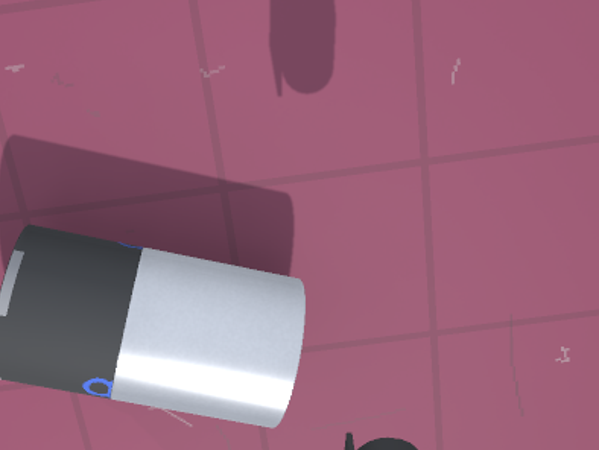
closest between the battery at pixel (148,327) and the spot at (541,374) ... the battery at pixel (148,327)
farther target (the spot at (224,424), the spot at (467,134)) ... the spot at (224,424)
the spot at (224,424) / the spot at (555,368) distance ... 0.086 m
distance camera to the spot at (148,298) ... 0.154 m
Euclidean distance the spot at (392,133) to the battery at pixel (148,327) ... 0.068 m
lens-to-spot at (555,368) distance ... 0.202 m
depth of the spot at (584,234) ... 0.186 m
